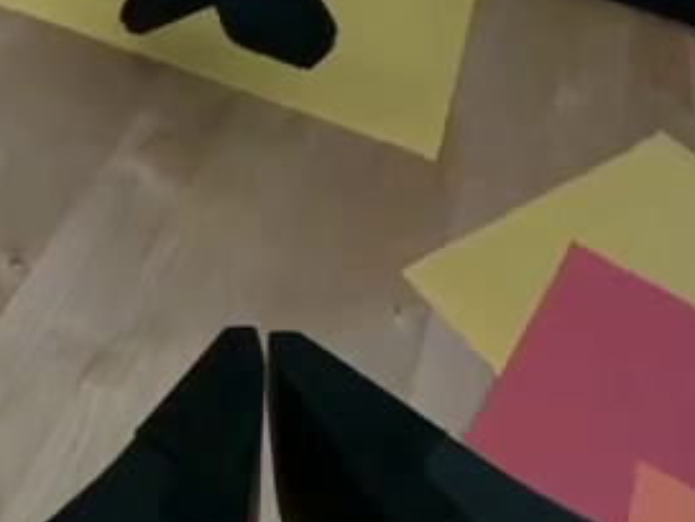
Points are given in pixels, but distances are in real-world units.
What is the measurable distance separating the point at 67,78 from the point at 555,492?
1.029ft

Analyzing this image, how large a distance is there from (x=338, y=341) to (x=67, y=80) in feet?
0.680

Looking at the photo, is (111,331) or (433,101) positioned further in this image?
(433,101)

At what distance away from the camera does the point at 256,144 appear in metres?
0.443

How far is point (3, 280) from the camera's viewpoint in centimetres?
34.3

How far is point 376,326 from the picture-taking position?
0.390 metres

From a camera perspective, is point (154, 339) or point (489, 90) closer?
point (154, 339)

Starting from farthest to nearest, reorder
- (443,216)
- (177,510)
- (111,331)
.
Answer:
(443,216) → (111,331) → (177,510)

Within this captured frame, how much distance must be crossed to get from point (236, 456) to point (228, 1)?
0.330 meters

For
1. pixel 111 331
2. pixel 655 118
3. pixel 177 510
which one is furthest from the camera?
pixel 655 118

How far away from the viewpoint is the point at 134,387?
332 mm

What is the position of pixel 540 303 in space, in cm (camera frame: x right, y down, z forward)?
(9.0, 2.0, 42.6)

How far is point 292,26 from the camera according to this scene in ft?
1.229

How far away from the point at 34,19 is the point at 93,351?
0.231m

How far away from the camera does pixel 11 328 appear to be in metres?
0.331

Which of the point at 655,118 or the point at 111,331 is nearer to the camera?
the point at 111,331

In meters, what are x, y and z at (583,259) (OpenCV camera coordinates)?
(0.118, -0.001, 0.455)

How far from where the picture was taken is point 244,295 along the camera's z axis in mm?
378

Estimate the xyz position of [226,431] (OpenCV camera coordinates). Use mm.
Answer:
(-11, 15, 74)

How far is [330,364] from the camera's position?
0.312 ft

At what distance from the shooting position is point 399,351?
0.384 metres

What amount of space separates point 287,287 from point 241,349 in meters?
0.291

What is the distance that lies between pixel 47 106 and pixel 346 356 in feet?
0.671
